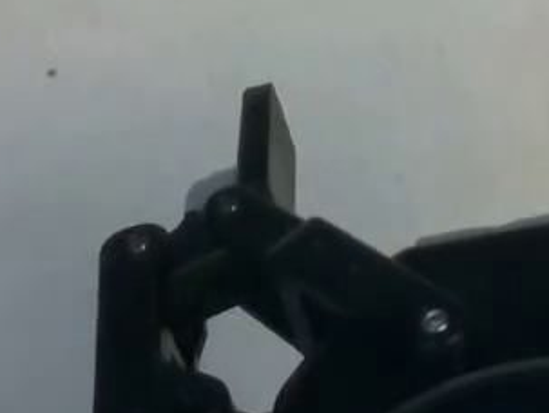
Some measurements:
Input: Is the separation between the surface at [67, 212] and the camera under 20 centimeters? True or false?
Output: False.
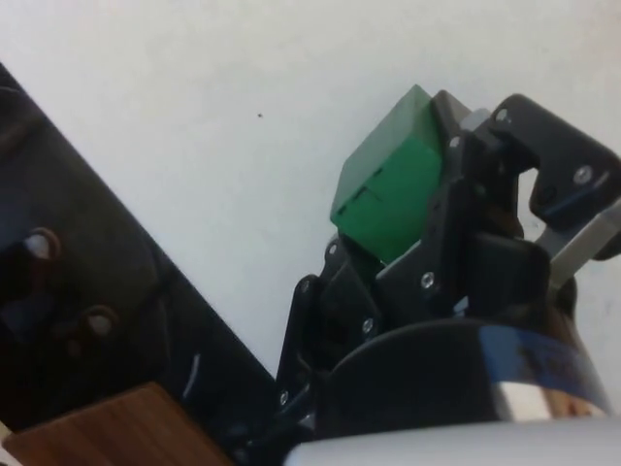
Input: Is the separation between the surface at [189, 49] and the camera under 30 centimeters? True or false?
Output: False.
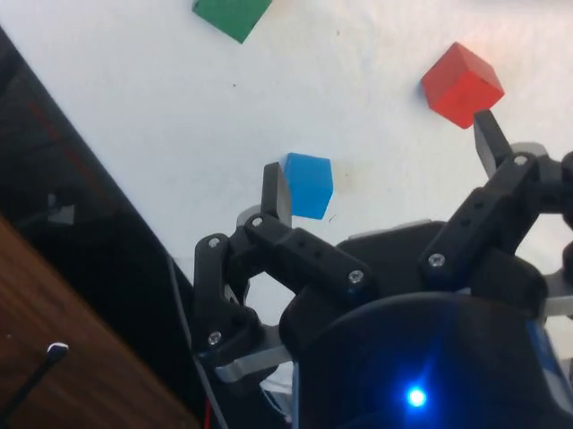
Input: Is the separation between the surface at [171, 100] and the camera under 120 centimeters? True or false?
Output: True.
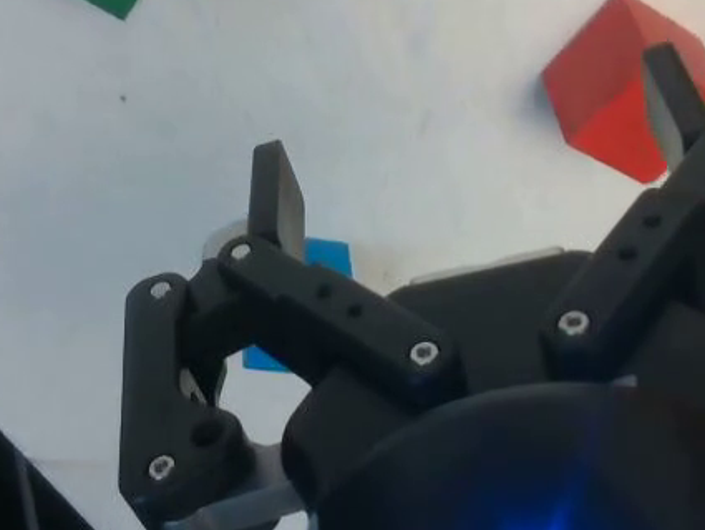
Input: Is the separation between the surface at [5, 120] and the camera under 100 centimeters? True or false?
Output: True.
